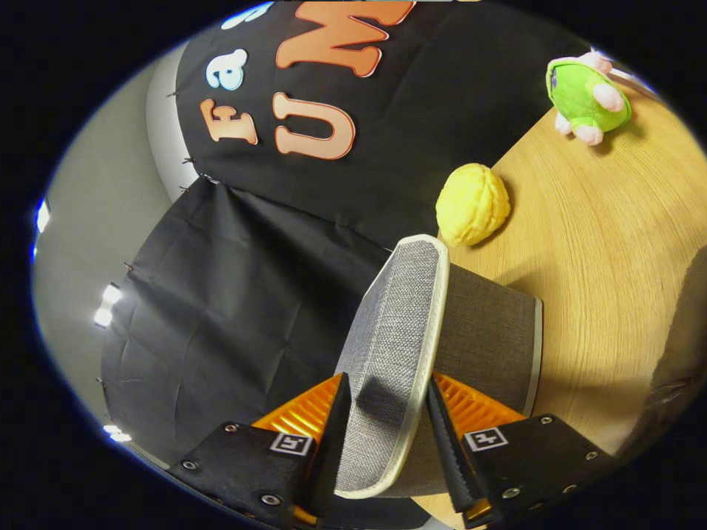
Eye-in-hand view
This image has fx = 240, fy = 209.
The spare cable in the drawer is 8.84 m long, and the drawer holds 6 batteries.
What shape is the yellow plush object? Roughly round, like a ball
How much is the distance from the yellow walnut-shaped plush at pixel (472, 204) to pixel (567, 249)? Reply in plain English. Measured in 3D, the distance from the yellow walnut-shaped plush at pixel (472, 204) to pixel (567, 249) is 17.7 centimetres.
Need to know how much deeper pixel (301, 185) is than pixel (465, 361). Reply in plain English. The range offset of pixel (301, 185) beyond pixel (465, 361) is 78.2 centimetres.
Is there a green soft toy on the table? Yes, there is.
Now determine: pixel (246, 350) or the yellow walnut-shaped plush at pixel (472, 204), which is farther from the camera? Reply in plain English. Between pixel (246, 350) and the yellow walnut-shaped plush at pixel (472, 204), the more distant from the lens is pixel (246, 350).
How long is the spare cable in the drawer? 8.84 m
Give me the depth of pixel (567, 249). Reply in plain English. Relative to the camera, pixel (567, 249) sits at a depth of 19.1 centimetres.
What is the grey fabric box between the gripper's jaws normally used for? It is normally used for storing and organizing small items.
